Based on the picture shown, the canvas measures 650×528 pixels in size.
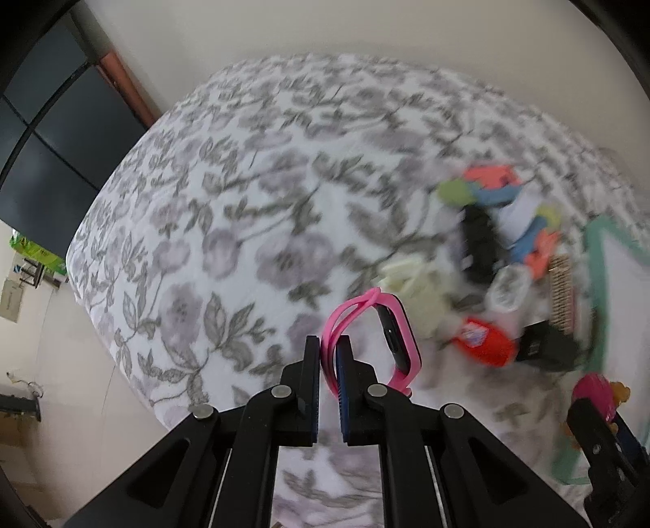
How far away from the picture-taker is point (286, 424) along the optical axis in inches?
2.63

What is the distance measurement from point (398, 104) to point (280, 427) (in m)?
0.387

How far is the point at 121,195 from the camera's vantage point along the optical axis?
1.130 ft

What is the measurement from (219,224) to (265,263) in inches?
3.24

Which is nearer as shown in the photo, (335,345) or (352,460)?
(335,345)

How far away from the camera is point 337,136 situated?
275mm

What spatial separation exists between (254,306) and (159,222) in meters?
0.207

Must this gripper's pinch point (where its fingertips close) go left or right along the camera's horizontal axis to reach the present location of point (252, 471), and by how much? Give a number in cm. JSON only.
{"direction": "left", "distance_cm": 1.6}

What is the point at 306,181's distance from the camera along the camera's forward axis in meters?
0.254

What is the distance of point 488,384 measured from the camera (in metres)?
0.159

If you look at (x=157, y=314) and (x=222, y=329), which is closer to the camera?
(x=222, y=329)

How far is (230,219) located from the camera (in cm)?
25.7

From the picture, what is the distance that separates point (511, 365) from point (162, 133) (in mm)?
693

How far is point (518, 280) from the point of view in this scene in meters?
0.144

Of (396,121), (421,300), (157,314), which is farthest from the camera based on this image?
(396,121)

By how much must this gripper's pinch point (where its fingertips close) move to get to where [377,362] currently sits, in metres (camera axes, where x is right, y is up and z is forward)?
(0.041, -0.030, 0.052)

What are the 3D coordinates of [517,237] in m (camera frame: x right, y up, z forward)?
(0.171, 0.036, 0.170)

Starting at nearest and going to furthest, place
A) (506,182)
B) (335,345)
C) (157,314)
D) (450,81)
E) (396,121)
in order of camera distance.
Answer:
(335,345), (506,182), (157,314), (396,121), (450,81)

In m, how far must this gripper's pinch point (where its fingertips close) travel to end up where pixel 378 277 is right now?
0.096

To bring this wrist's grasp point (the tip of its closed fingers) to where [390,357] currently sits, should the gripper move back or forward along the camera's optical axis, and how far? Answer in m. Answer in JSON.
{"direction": "forward", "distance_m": 0.052}

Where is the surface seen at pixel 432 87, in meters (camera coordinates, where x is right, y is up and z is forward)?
(0.178, 0.317, 0.292)

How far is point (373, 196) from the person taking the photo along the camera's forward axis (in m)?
0.234

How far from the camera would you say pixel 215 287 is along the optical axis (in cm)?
23.1

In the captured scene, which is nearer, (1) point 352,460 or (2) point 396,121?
(1) point 352,460

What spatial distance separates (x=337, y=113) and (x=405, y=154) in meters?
0.127

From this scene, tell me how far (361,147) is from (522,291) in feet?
0.737

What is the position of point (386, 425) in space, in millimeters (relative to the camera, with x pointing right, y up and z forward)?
(18, -41, 60)
